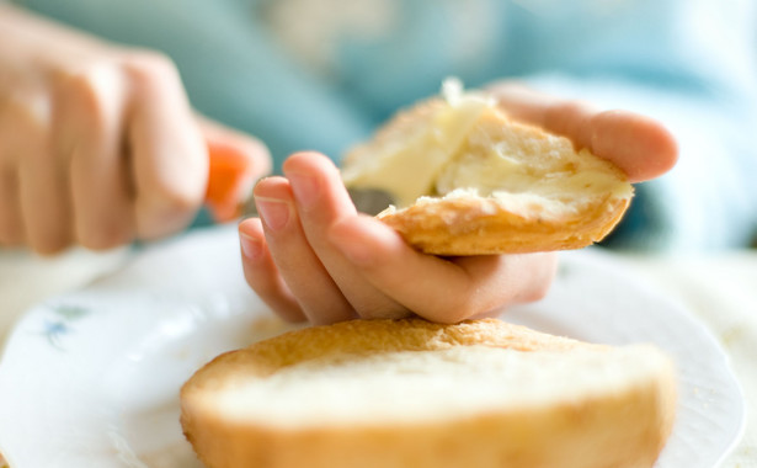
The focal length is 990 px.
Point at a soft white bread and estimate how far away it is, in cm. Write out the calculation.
Pixel: (485, 180)
Edges: (347, 153), (625, 207)
Size in pixels = √((625 - 347)² + (207 - 153)²) = 283 px
Physical size ≈ 7.5 cm
Distance from the camera = focal length · physical size / size in pixels = 990 · 7.5 / 283 = 26.2 cm
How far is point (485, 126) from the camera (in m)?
0.286
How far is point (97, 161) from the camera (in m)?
0.341
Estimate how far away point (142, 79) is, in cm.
35.8
